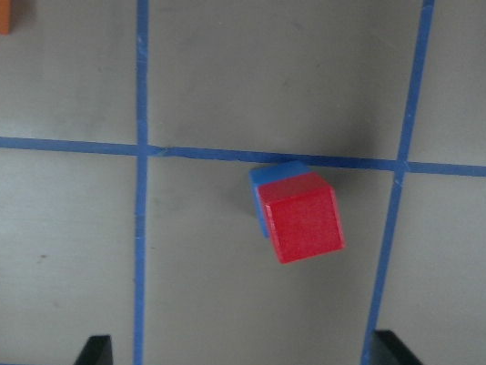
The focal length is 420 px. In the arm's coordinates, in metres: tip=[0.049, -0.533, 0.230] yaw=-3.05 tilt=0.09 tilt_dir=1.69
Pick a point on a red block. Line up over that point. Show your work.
Red block: at (300, 211)
Going straight down, the gripper lands at: (219, 199)
Gap right in the picture ~ 0.056 m
Gap up in the picture ~ 0.012 m (as if seen from straight overhead; perspective puts the point's pixel below the landing spot)
Picture right, in the arm's axes = (cos(yaw), sin(yaw)) = (cos(-3.05), sin(-3.05)) = (-0.996, -0.091)
Picture up, in the arm's axes = (-sin(yaw), cos(yaw)) = (0.091, -0.996)
Move = gap right * picture right + gap up * picture up = 0.056 * (-0.996, -0.091) + 0.012 * (0.091, -0.996) = (-0.055, -0.017) m
New position = tip + move = (0.049, -0.533) + (-0.055, -0.017) = (-0.006, -0.550) m
Length of the move = sqrt((-0.055)**2 + (-0.017)**2) = 0.058 m
Lined up to begin with (within 0.02 m)? 0.058 >= 0.02, so no
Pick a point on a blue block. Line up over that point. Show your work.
Blue block: at (260, 176)
Going straight down, the gripper lands at: (219, 199)
Gap right in the picture ~ 0.036 m
Gap up in the picture ~ 0.027 m
Picture right, in the arm's axes = (cos(yaw), sin(yaw)) = (cos(-3.05), sin(-3.05)) = (-0.996, -0.091)
Picture up, in the arm's axes = (-sin(yaw), cos(yaw)) = (0.091, -0.996)
Move = gap right * picture right + gap up * picture up = 0.036 * (-0.996, -0.091) + 0.027 * (0.091, -0.996) = (-0.033, -0.030) m
New position = tip + move = (0.049, -0.533) + (-0.033, -0.030) = (0.016, -0.563) m
Length of the move = sqrt((-0.033)**2 + (-0.030)**2) = 0.045 m
Lined up to begin with (within 0.02 m)? 0.045 >= 0.02, so no
